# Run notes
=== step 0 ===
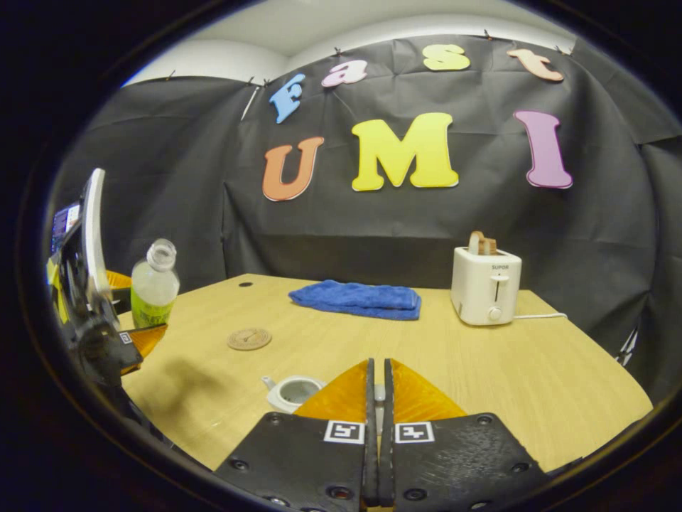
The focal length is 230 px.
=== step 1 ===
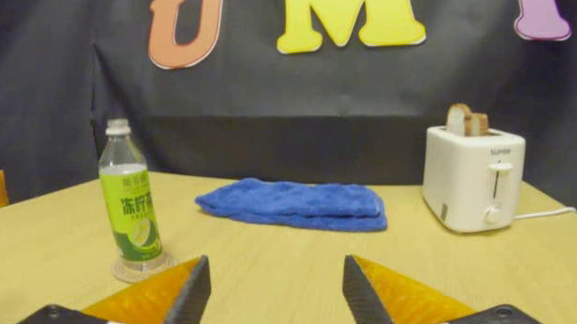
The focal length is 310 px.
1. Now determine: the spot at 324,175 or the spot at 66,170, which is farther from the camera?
the spot at 66,170
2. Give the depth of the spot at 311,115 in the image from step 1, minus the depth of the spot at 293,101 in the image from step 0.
-200 millimetres
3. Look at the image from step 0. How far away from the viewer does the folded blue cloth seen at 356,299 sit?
around 563 millimetres
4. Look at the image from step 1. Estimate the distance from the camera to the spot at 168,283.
around 118 millimetres
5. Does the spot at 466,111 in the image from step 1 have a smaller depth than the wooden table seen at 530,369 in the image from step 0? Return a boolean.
false
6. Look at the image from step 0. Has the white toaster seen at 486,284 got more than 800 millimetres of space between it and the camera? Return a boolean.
false
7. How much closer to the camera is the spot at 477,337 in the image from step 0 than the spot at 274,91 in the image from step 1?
355 millimetres
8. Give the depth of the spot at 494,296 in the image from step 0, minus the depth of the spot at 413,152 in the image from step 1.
-263 millimetres
